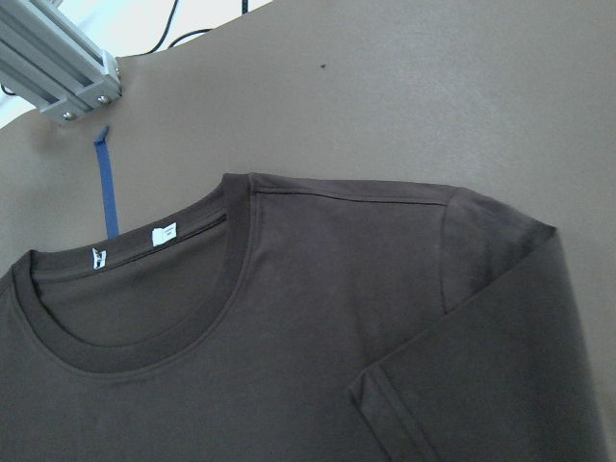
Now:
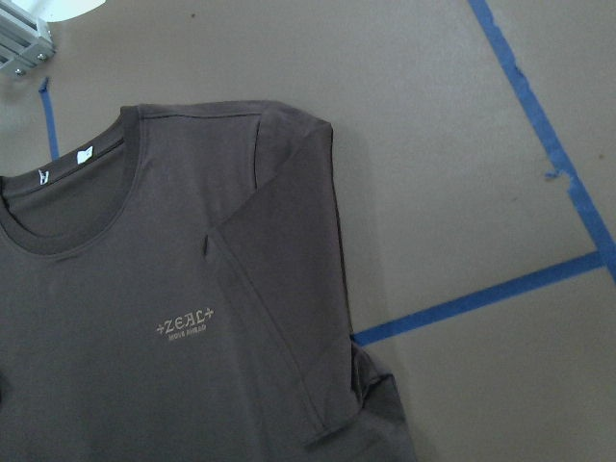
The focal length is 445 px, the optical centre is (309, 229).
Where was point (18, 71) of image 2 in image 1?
[67, 115]
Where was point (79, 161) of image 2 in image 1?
[155, 241]
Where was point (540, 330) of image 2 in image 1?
out of view
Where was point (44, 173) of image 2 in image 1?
[100, 254]
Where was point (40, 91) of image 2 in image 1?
[96, 144]
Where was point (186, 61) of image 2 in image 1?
[316, 122]
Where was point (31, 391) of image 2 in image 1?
out of view
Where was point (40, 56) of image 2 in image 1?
[102, 98]
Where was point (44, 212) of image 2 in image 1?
[96, 308]
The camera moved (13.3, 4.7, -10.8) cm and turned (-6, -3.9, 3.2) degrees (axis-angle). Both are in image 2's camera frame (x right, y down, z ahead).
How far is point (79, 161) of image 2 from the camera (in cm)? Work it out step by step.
Match in image 1: (155, 241)
Lens distortion: small
With the camera's turn undone = (155, 241) rotated by (6, 3.9, -3.2) degrees = (188, 202)
Disparity in x = 188 - 79 = 109 px
Pixels from centre = 188 - 309 = -121 px
Depth = (focal length × move right - pixels from centre × move ahead) / disparity = (445 × 13.3 - (-121) × (-10.8)) / 109 = (5918.5 - 1306.8) / 109 = 4611.7 / 109 = 42.3 cm
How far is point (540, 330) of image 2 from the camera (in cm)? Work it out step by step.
Match in image 1: out of view, so can't triangulate
Depth by eye ≈ 26.7 cm
